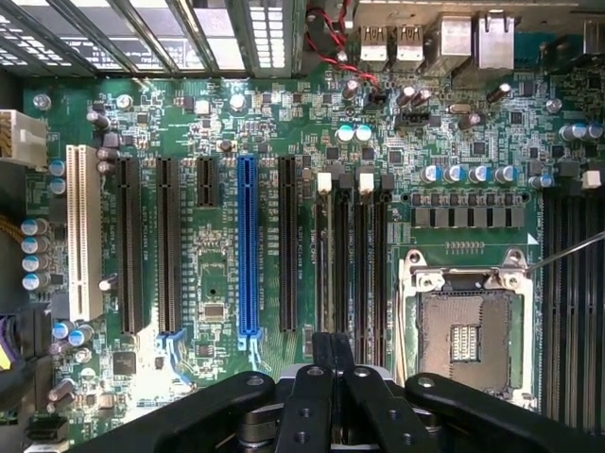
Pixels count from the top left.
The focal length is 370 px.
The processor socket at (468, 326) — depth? roughly 200 millimeters
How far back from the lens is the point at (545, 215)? roughly 201 millimeters
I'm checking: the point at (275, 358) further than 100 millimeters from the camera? yes
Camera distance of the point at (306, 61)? roughly 192 millimeters
